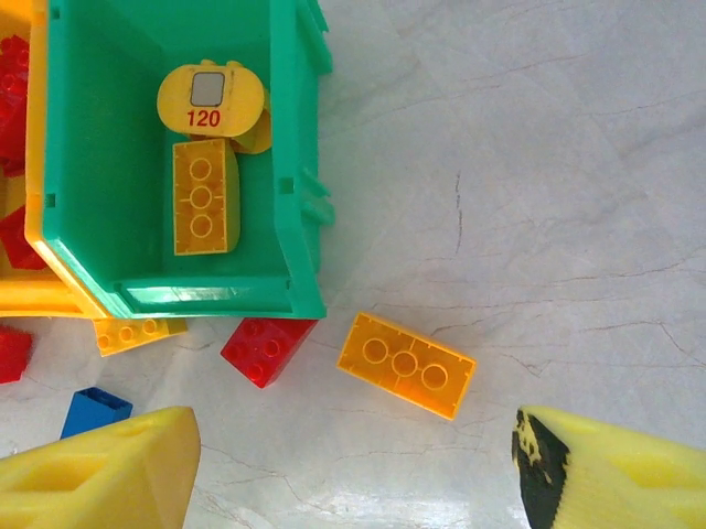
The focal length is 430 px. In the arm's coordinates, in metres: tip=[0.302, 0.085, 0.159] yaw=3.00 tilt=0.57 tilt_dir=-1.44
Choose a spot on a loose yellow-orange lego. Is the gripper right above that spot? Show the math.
Loose yellow-orange lego: at (407, 365)
Going straight down, the gripper lands at: (398, 357)
Gap right in the picture: about 0.004 m
Gap up in the picture: about -0.004 m
Picture right, in the arm's axes = (cos(yaw), sin(yaw)) = (cos(3.00), sin(3.00)) = (-0.990, 0.141)
Picture up, in the arm's axes = (-sin(yaw), cos(yaw)) = (-0.141, -0.990)
Move = gap right * picture right + gap up * picture up = 0.004 * (-0.990, 0.141) + (-0.004) * (-0.141, -0.990) = (-0.003, 0.005) m
Target = tip + move = (0.302, 0.085) + (-0.003, 0.005) = (0.299, 0.090) m
Distance to move = sqrt((-0.003)^2 + 0.005^2) = 0.006 m
Lined up (within 0.02 m)? 0.006 < 0.02, so yes
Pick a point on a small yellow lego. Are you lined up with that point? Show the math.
Small yellow lego: at (130, 334)
Going straight down, the gripper lands at: (398, 357)
Gap right in the picture: about -0.155 m
Gap up in the picture: about 0.011 m
Picture right, in the arm's axes = (cos(yaw), sin(yaw)) = (cos(3.00), sin(3.00)) = (-0.990, 0.141)
Picture up, in the arm's axes = (-sin(yaw), cos(yaw)) = (-0.141, -0.990)
Move = gap right * picture right + gap up * picture up = -0.155 * (-0.990, 0.141) + 0.011 * (-0.141, -0.990) = (0.152, -0.033) m
Target = tip + move = (0.302, 0.085) + (0.152, -0.033) = (0.454, 0.052) m
Distance to move = sqrt(0.152^2 + (-0.033)^2) = 0.156 m
Lined up (within 0.02 m)? 0.156 >= 0.02, so no
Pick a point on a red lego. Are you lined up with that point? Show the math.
Red lego: at (268, 347)
Going straight down, the gripper lands at: (398, 357)
Gap right in the picture: about -0.069 m
Gap up in the picture: about 0.004 m
Picture right, in the arm's axes = (cos(yaw), sin(yaw)) = (cos(3.00), sin(3.00)) = (-0.990, 0.141)
Picture up, in the arm's axes = (-sin(yaw), cos(yaw)) = (-0.141, -0.990)
Move = gap right * picture right + gap up * picture up = -0.069 * (-0.990, 0.141) + 0.004 * (-0.141, -0.990) = (0.068, -0.014) m
Target = tip + move = (0.302, 0.085) + (0.068, -0.014) = (0.370, 0.071) m
Distance to move = sqrt(0.068^2 + (-0.014)^2) = 0.069 m
Lined up (within 0.02 m)? 0.069 >= 0.02, so no
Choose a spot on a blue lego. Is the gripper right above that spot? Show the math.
Blue lego: at (94, 410)
Going straight down, the gripper lands at: (398, 357)
Gap right in the picture: about -0.185 m
Gap up in the picture: about -0.034 m
Picture right, in the arm's axes = (cos(yaw), sin(yaw)) = (cos(3.00), sin(3.00)) = (-0.990, 0.141)
Picture up, in the arm's axes = (-sin(yaw), cos(yaw)) = (-0.141, -0.990)
Move = gap right * picture right + gap up * picture up = -0.185 * (-0.990, 0.141) + (-0.034) * (-0.141, -0.990) = (0.188, 0.008) m
Target = tip + move = (0.302, 0.085) + (0.188, 0.008) = (0.490, 0.093) m
Distance to move = sqrt(0.188^2 + 0.008^2) = 0.188 m
Lined up (within 0.02 m)? 0.188 >= 0.02, so no
